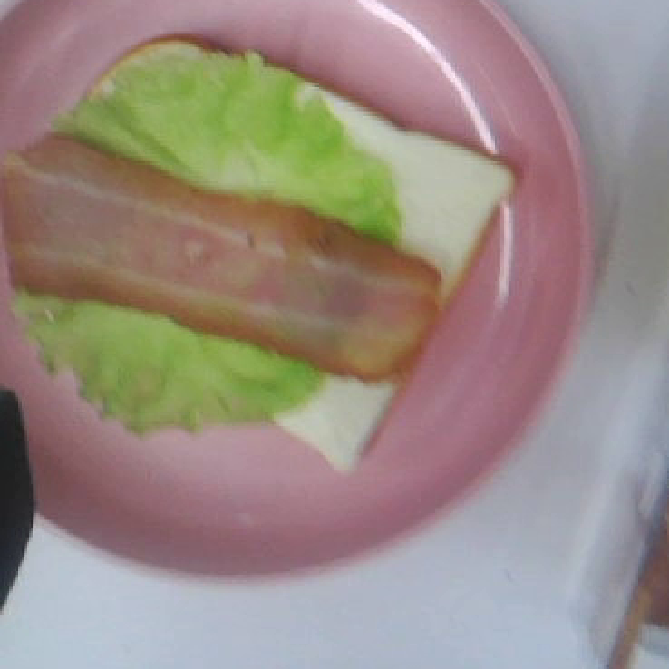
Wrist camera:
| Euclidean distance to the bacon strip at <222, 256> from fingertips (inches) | 5.9 |
